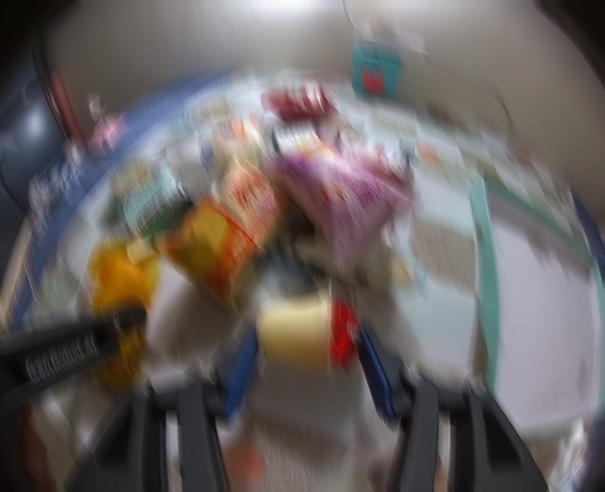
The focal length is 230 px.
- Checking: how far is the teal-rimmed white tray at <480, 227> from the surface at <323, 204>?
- Around 15.2 centimetres.
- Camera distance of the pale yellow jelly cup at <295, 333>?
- Around 9.8 centimetres.
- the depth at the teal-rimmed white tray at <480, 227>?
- Around 16.4 centimetres.
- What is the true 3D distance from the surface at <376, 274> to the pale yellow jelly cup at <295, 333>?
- Around 7.1 centimetres.
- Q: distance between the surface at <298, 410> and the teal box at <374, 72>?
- Around 44.0 centimetres.
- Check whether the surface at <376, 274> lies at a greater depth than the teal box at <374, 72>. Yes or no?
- No.
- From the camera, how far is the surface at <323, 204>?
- Around 12.3 centimetres.
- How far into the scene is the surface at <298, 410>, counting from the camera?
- Around 11.5 centimetres.
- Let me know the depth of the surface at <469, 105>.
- Around 28.3 centimetres.
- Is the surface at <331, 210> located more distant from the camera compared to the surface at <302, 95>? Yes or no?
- No.
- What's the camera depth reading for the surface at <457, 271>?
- Around 15.6 centimetres.
